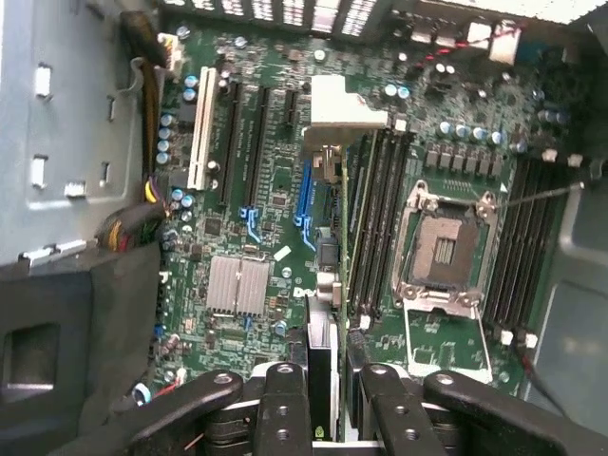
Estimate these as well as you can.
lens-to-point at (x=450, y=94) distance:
28 centimetres
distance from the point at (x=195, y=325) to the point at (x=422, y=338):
19 centimetres
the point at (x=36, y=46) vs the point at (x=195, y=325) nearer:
the point at (x=36, y=46)
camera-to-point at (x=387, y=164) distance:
28 centimetres
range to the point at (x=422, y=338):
31 centimetres
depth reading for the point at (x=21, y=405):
16 centimetres
